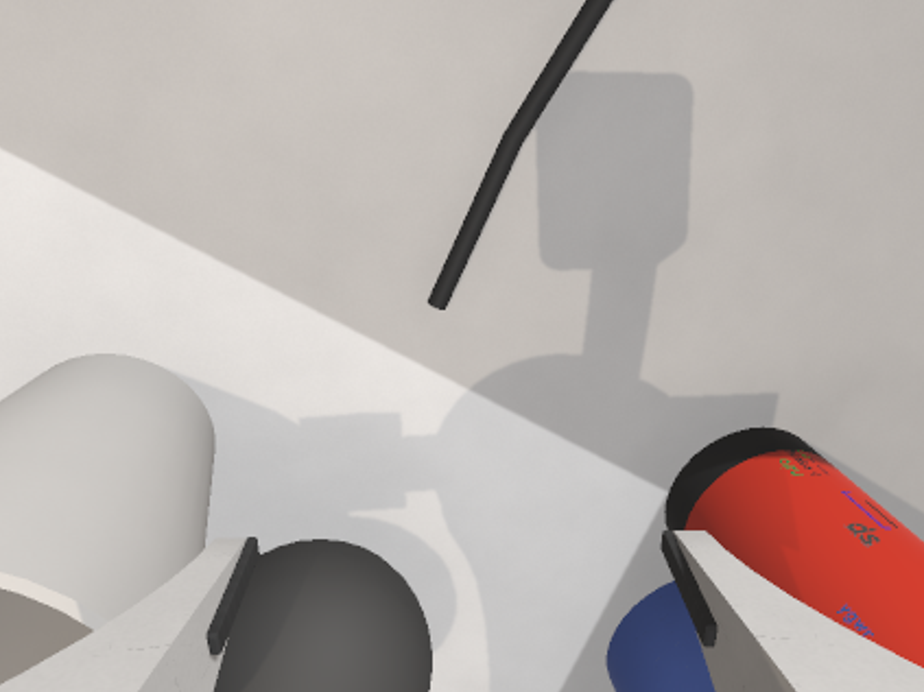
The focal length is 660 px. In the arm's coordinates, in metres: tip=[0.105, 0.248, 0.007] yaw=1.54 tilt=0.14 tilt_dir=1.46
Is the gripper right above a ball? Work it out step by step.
Ball: pixel (317, 653)
Spot straight below the gripper: (414, 343)
Error right in the image ≈ -0.032 m
Error up in the image ≈ -0.058 m
Image right, in the arm's axes = (cos(yaw), sin(yaw)) = (cos(1.54), sin(1.54)) = (0.031, 1.000)
Image up, in the arm's axes = (-sin(yaw), cos(yaw)) = (-1.000, 0.031)
Move = error right · image right + error up · image up = -0.032 · (0.031, 1.000) + (-0.058) · (-1.000, 0.031) = (0.057, -0.034) m
New position = tip + move = (0.105, 0.248) + (0.057, -0.034) = (0.162, 0.214) m
Length of the move = √(0.057² + (-0.034)²) = 0.066 m
Lined up (within 0.02 m)? 0.066 ≥ 0.02, so no
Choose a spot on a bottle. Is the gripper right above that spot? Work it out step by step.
Bottle: pixel (842, 555)
Spot straight below the gripper: (414, 343)
Error right in the image ≈ 0.106 m
Error up in the image ≈ -0.043 m
Image right, in the arm's axes = (cos(yaw), sin(yaw)) = (cos(1.54), sin(1.54)) = (0.031, 1.000)
Image up, in the arm's axes = (-sin(yaw), cos(yaw)) = (-1.000, 0.031)
Move = error right · image right + error up · image up = 0.106 · (0.031, 1.000) + (-0.043) · (-1.000, 0.031) = (0.046, 0.105) m
New position = tip + move = (0.105, 0.248) + (0.046, 0.105) = (0.151, 0.353) m
Length of the move = √(0.046² + 0.105²) = 0.115 m
Lined up (within 0.02 m)? 0.115 ≥ 0.02, so no
